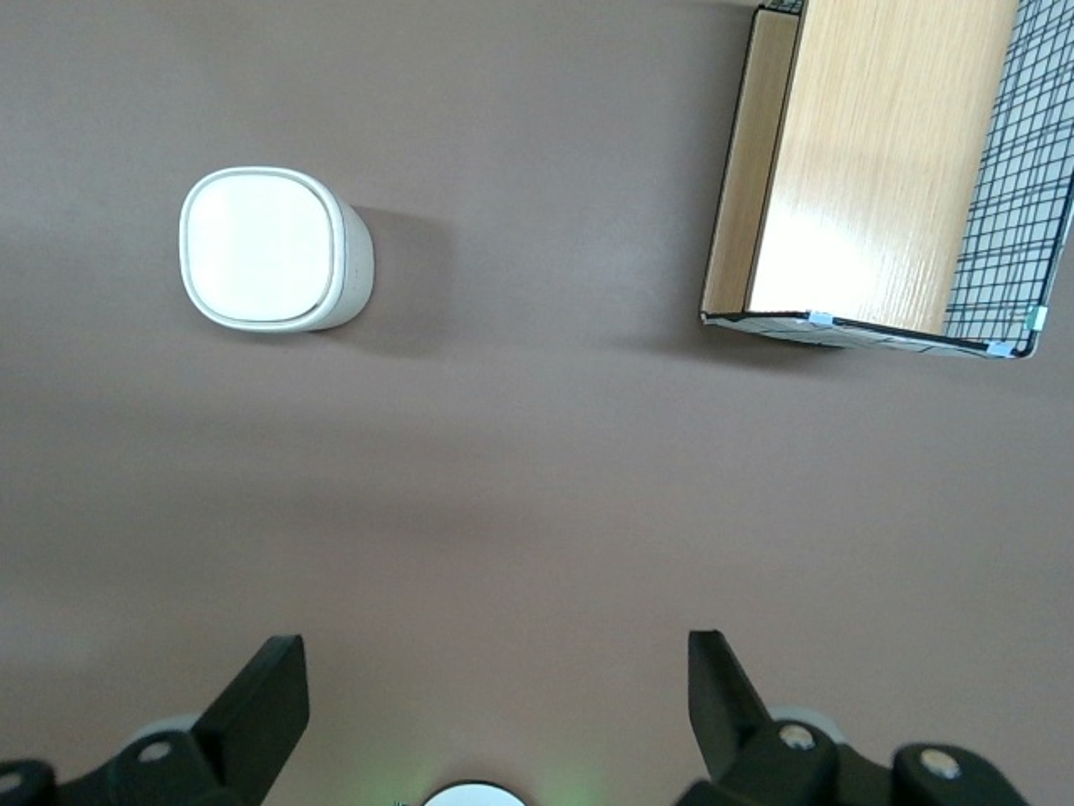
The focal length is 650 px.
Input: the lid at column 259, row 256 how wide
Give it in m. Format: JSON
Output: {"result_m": 0.123}
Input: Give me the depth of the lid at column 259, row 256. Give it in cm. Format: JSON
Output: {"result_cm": 51.8}
